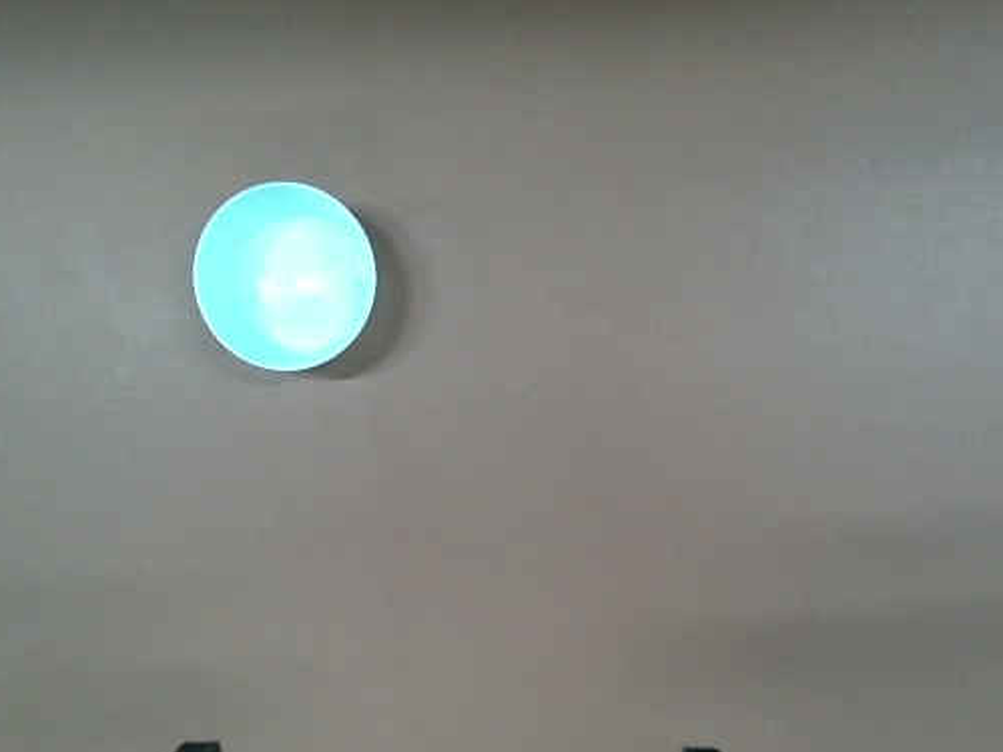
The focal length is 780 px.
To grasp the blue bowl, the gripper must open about 4.6in.
